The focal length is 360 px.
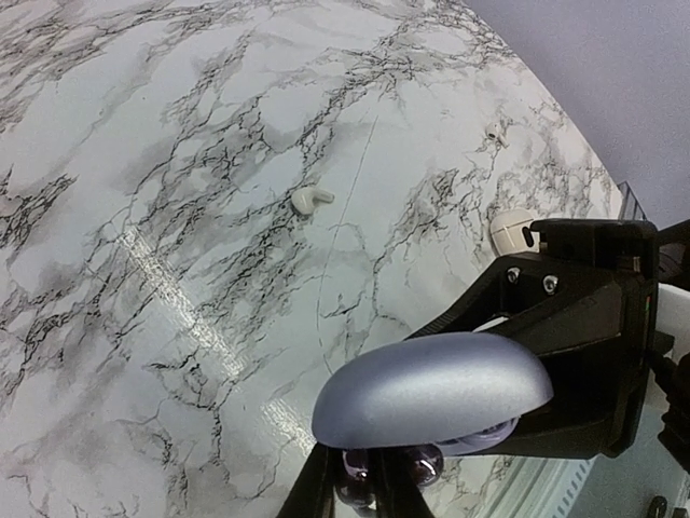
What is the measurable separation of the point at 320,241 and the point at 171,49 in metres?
0.206

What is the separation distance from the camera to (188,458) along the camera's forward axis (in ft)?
0.579

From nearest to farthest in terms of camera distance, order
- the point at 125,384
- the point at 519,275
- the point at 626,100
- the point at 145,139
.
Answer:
the point at 519,275 < the point at 125,384 < the point at 145,139 < the point at 626,100

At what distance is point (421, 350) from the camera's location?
0.080m

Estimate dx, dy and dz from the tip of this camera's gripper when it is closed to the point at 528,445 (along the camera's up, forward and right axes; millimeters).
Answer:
(-8, 12, 60)

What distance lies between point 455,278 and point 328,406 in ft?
0.727

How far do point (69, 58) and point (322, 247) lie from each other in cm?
26.6

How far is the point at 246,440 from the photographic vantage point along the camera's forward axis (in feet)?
0.631

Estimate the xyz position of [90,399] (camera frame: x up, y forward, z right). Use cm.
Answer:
(-7.7, 16.3, -15.1)

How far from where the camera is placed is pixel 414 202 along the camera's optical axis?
284 millimetres

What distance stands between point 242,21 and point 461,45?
0.271 m

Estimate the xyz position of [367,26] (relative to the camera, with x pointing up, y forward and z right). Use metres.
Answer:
(0.254, 0.329, 0.016)

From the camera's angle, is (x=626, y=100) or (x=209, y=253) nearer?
(x=209, y=253)

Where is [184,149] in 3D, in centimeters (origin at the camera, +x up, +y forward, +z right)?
(8.0, 22.4, -11.5)

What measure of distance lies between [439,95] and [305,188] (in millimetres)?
195

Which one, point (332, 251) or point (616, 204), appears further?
point (616, 204)

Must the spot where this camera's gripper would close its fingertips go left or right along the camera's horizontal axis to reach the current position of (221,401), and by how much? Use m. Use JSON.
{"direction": "left", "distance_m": 0.077}

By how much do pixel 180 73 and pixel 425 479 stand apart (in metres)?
0.299

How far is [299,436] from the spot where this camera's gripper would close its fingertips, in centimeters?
12.7

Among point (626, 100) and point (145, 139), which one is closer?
point (145, 139)

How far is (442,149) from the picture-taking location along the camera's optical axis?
31.3cm

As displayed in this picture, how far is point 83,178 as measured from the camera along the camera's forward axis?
0.627 ft

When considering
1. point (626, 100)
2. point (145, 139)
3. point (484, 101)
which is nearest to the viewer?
point (145, 139)

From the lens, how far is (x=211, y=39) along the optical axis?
0.836 ft

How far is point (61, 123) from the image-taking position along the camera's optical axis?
0.626 feet

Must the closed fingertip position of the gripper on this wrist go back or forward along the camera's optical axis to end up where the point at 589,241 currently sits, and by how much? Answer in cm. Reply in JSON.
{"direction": "forward", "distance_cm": 2.6}

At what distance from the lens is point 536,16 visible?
41.7 cm
